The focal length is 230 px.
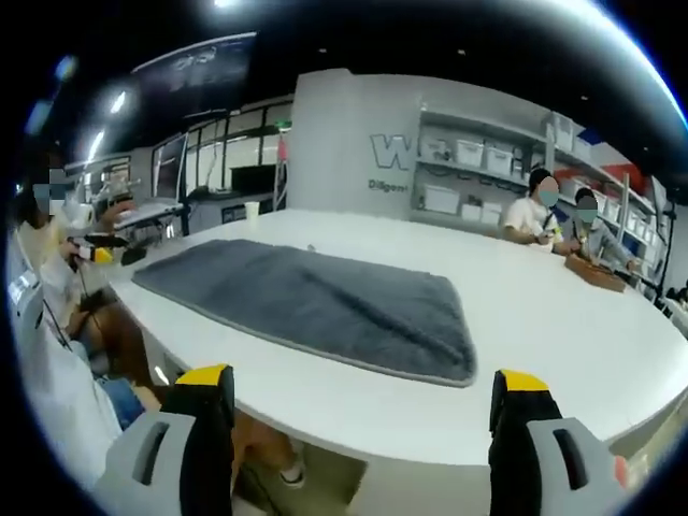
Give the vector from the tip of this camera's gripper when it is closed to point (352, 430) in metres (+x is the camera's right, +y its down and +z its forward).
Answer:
(-0.013, 0.090, 0.037)

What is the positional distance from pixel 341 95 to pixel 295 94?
0.724 metres

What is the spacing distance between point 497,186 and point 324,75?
2769 millimetres

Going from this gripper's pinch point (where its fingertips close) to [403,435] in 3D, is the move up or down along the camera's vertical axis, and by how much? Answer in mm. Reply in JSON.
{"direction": "down", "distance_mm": 96}

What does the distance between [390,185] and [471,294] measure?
100.88 inches

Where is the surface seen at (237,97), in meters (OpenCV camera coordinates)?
(-0.384, -0.558, 0.513)

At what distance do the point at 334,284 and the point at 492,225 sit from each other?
248.2 cm

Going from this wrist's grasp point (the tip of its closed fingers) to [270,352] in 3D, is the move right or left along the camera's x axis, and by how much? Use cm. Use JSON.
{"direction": "left", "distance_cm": 11.4}

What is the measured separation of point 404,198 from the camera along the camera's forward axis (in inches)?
108.25

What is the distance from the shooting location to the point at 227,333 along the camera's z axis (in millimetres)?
267

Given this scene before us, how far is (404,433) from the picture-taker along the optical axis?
16.2cm

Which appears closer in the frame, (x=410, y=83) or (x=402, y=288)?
(x=402, y=288)

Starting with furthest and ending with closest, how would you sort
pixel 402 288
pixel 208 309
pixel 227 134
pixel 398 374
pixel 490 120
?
pixel 227 134 > pixel 490 120 > pixel 402 288 > pixel 208 309 > pixel 398 374

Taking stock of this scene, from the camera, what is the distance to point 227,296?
1.111 ft

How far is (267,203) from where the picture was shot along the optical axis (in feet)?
9.270

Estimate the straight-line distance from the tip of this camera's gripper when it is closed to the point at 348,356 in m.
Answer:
0.137

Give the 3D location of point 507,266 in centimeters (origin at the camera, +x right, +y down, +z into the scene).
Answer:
(52.4, -0.5, 65.1)

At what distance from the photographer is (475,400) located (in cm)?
19.2

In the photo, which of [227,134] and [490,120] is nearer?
[490,120]

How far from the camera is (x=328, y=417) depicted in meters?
0.176

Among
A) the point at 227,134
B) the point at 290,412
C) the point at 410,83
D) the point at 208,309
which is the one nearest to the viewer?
the point at 290,412

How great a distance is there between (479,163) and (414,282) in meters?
2.056

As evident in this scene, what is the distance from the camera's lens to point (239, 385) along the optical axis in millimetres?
193

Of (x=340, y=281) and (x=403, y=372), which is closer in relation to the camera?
(x=403, y=372)

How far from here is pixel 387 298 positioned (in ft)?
1.269

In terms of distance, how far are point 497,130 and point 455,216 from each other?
3.822ft

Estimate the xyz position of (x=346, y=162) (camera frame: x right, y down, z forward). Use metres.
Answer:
(-0.101, -1.370, 2.755)
